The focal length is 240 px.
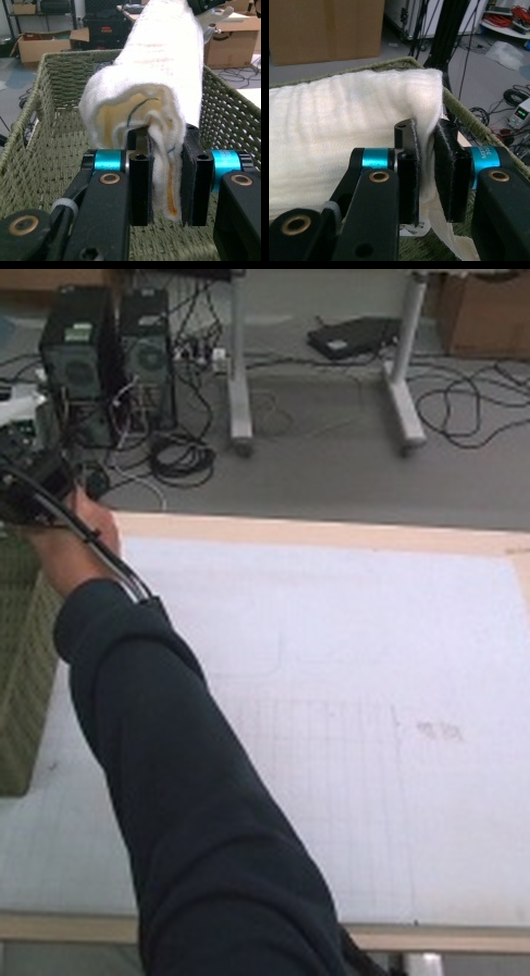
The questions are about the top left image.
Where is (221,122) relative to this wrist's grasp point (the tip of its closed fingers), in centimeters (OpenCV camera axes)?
(11.4, -1.9, 21.4)

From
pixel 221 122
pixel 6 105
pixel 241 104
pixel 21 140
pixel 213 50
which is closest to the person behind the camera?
pixel 21 140

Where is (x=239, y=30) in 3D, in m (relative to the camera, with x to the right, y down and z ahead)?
(1.067, -0.981, 2.254)

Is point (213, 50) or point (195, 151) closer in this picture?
point (195, 151)

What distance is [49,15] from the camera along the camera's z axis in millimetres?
2750

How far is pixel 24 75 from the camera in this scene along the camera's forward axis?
7.833 feet

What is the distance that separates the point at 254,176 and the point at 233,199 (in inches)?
0.54

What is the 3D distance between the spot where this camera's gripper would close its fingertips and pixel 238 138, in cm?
21.3

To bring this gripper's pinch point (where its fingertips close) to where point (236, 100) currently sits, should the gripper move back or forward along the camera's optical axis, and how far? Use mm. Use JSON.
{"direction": "forward", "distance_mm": 175}

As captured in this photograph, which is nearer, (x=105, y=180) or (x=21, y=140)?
(x=105, y=180)

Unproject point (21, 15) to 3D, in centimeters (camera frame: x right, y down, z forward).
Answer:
(-123.0, -129.5, 268.7)

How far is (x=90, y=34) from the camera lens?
104.62 inches

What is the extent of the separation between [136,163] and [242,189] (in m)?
0.033

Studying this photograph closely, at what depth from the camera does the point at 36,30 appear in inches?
112.03

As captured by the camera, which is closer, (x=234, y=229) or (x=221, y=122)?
(x=234, y=229)

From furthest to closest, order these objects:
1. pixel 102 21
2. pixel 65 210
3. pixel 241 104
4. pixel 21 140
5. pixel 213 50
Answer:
1. pixel 102 21
2. pixel 213 50
3. pixel 241 104
4. pixel 21 140
5. pixel 65 210

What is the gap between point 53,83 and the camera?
444mm

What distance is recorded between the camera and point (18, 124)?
247mm

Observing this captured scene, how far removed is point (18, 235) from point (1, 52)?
3.203 m

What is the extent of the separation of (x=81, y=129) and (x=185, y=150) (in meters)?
0.355

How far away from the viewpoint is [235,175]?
0.231 feet

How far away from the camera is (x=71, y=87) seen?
456 millimetres

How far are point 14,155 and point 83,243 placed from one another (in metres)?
0.208

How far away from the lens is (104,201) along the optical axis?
0.060 meters

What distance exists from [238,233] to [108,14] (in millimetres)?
2959

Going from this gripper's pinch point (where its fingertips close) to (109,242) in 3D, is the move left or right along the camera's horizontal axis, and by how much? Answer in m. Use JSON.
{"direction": "left", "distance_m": 0.018}

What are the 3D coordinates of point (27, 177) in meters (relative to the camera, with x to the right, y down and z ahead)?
(-0.113, 0.052, 0.263)
